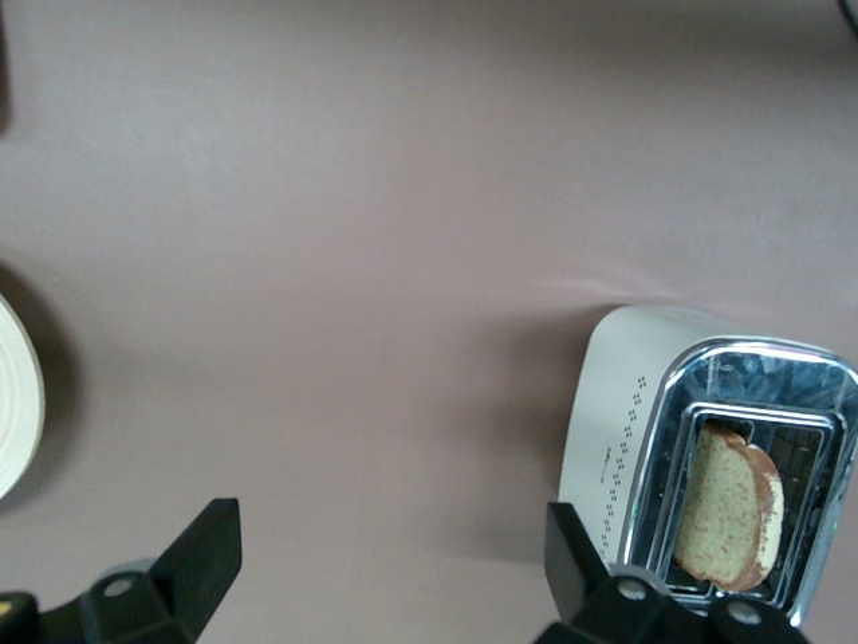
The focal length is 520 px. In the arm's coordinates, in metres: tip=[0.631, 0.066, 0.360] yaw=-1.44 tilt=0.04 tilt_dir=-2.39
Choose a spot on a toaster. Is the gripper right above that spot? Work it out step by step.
Toaster: at (665, 369)
Spot straight below the gripper: (409, 330)
Gap right in the image ≈ 0.183 m
Gap up in the image ≈ -0.005 m
Image right, in the arm's axes = (cos(yaw), sin(yaw)) = (cos(-1.44), sin(-1.44)) = (0.130, -0.991)
Image up, in the arm's axes = (-sin(yaw), cos(yaw)) = (0.991, 0.130)
Move = gap right × image right + gap up × image up = 0.183 × (0.130, -0.991) + (-0.005) × (0.991, 0.130) = (0.019, -0.182) m
Target = tip + move = (0.631, 0.066) + (0.019, -0.182) = (0.650, -0.116) m
Distance to move = √(0.019² + (-0.182)²) = 0.183 m
Lined up (within 0.02 m)? 0.183 ≥ 0.02, so no
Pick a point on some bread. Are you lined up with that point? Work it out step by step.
Bread: at (728, 540)
Spot straight below the gripper: (409, 330)
Gap right in the image ≈ 0.223 m
Gap up in the image ≈ -0.122 m
Image right, in the arm's axes = (cos(yaw), sin(yaw)) = (cos(-1.44), sin(-1.44)) = (0.130, -0.991)
Image up, in the arm's axes = (-sin(yaw), cos(yaw)) = (0.991, 0.130)
Move = gap right × image right + gap up × image up = 0.223 × (0.130, -0.991) + (-0.122) × (0.991, 0.130) = (-0.092, -0.237) m
Target = tip + move = (0.631, 0.066) + (-0.092, -0.237) = (0.539, -0.171) m
Distance to move = √((-0.092)² + (-0.237)²) = 0.254 m
Lined up (within 0.02 m)? 0.254 ≥ 0.02, so no
